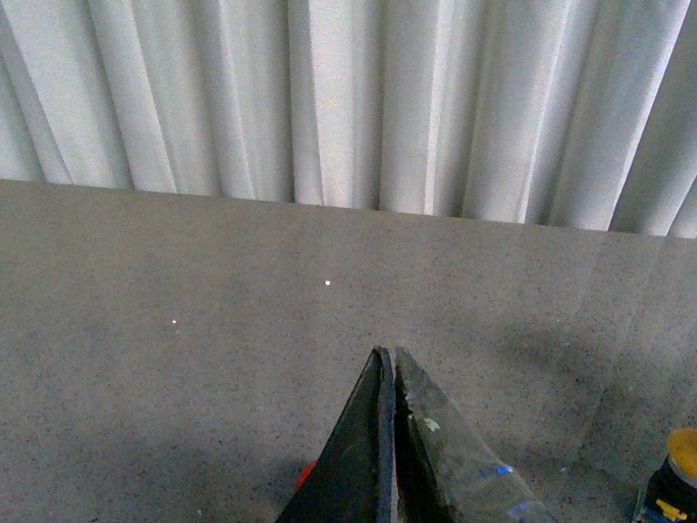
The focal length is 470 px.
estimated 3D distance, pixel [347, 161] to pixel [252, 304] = 28.1 cm.
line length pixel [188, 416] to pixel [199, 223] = 36.6 cm.
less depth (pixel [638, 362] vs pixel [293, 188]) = Pixel [638, 362].
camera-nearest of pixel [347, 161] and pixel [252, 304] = Pixel [252, 304].
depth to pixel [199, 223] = 69.0 cm.
